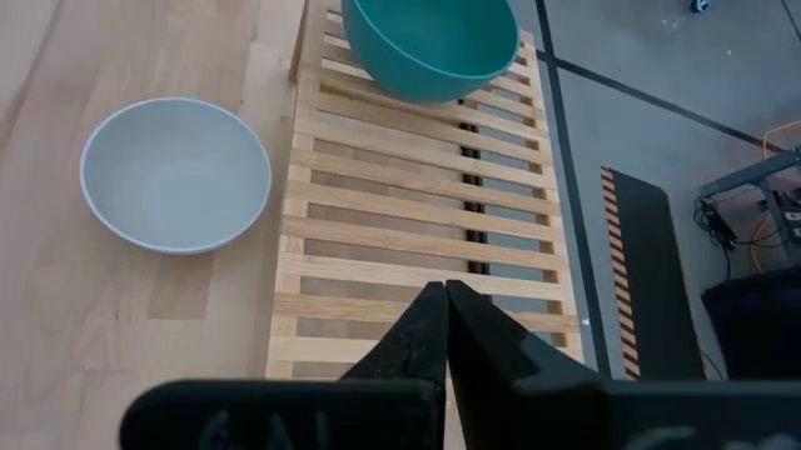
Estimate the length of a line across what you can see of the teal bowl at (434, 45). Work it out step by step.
Real size ≈ 12.2 cm
Opposite edges: (353, 51), (516, 51)
Size in the image = 516 − 353 = 163 px
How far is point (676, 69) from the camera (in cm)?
282.9
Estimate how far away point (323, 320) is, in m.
0.276
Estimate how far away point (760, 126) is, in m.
3.041
